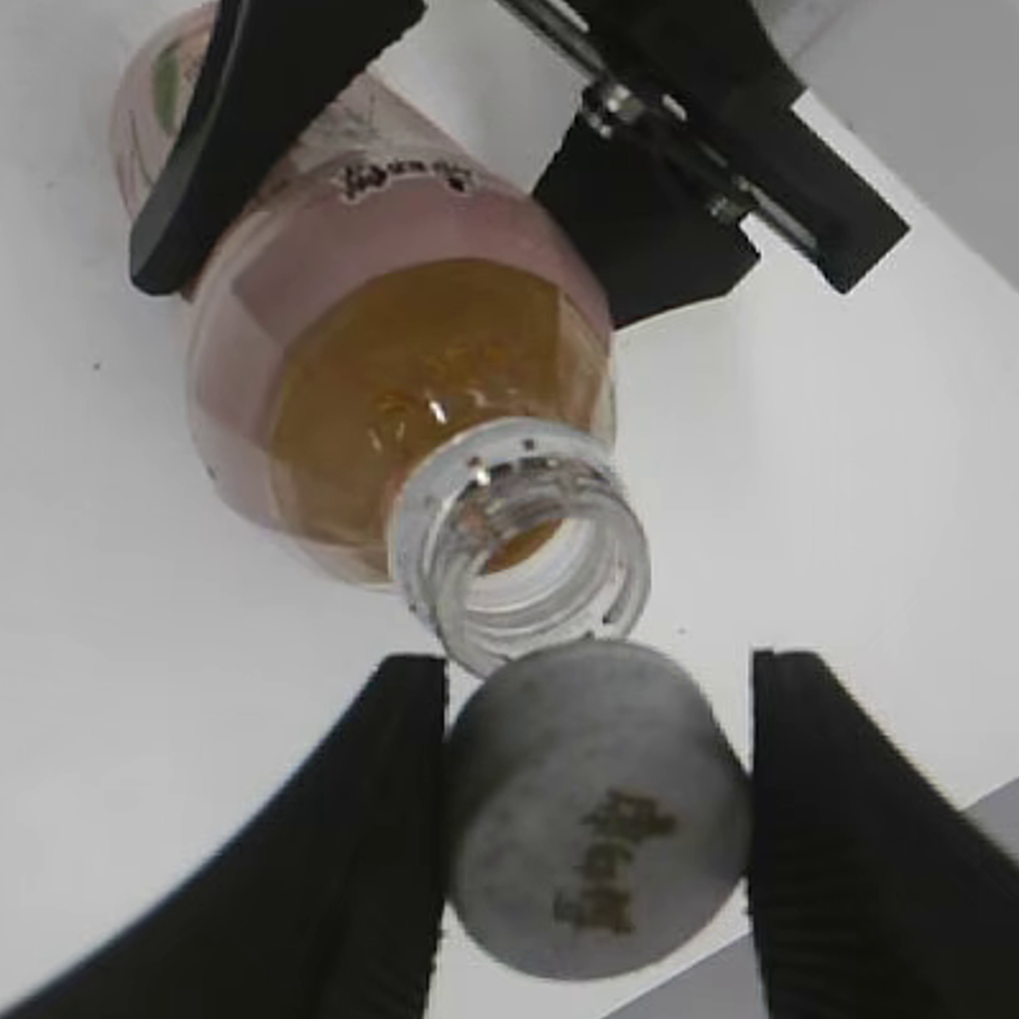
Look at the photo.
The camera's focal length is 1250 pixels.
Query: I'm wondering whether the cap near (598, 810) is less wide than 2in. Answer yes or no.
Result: yes
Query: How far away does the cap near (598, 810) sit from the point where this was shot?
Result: 10.9cm
